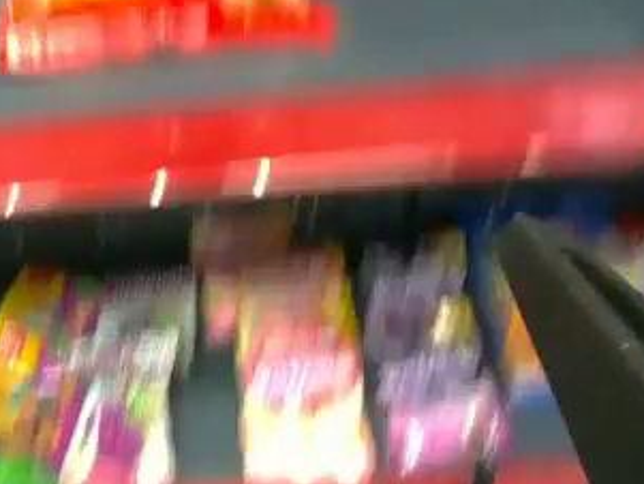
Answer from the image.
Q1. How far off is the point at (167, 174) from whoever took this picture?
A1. Around 0.325 metres.

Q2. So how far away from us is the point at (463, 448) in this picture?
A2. I'd estimate 0.641 metres.

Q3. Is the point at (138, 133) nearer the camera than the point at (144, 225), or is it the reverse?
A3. The point at (138, 133) is closer to the camera.

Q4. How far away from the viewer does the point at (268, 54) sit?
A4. I'd say 0.351 metres.

